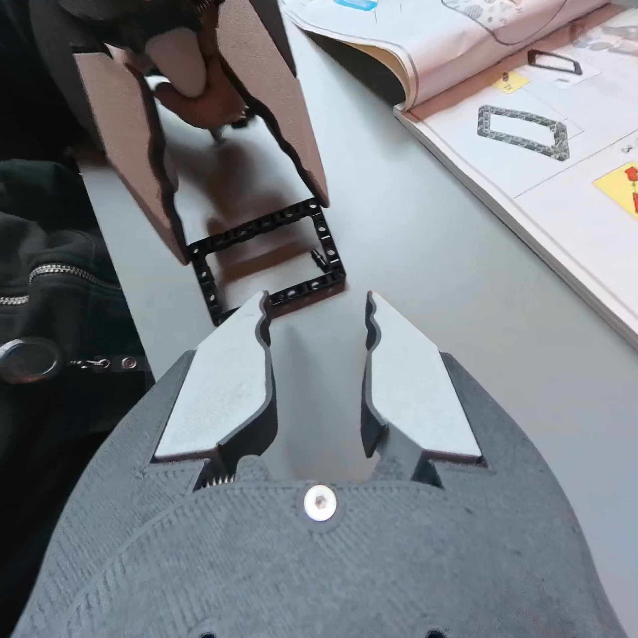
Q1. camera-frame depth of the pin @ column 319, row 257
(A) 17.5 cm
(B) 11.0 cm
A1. A

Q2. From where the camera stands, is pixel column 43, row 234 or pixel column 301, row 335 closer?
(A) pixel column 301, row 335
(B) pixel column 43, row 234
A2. A

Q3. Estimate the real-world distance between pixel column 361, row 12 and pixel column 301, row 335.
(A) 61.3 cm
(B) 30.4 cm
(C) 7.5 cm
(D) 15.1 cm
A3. B

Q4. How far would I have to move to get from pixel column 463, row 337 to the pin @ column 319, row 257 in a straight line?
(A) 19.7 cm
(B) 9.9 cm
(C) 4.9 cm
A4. B

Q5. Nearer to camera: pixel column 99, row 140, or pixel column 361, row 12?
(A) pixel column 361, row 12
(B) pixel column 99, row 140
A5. B

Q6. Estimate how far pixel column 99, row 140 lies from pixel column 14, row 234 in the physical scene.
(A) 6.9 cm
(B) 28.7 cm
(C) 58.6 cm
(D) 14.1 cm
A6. D

